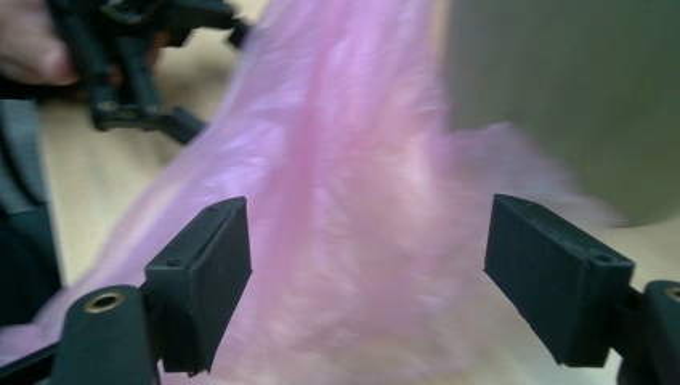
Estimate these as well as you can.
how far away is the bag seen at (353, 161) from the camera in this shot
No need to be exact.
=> About 22 cm
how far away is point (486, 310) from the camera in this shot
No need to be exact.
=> About 16 cm
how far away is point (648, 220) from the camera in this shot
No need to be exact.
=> About 18 cm
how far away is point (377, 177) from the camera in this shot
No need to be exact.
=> About 21 cm
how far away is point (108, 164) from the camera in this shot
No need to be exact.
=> About 23 cm
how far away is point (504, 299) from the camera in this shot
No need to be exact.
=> About 17 cm
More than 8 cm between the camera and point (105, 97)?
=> Yes
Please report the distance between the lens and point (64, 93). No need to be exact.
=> About 28 cm
